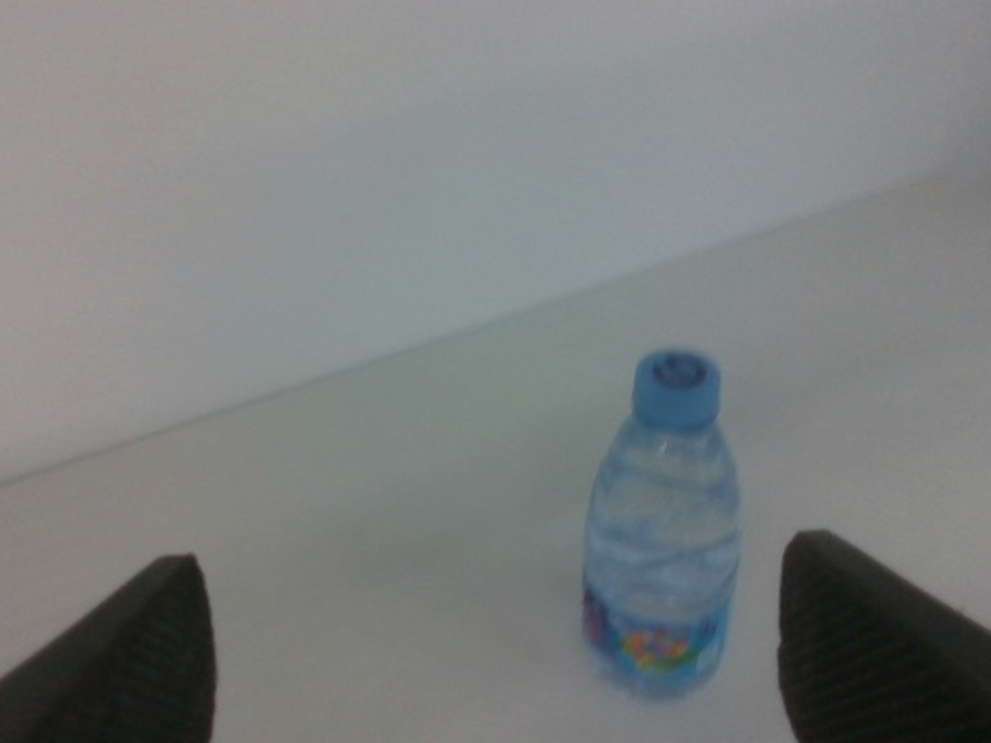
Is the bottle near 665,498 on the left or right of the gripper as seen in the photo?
right
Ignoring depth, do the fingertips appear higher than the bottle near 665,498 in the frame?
no
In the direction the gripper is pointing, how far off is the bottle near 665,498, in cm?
20.4
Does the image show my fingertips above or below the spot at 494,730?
above
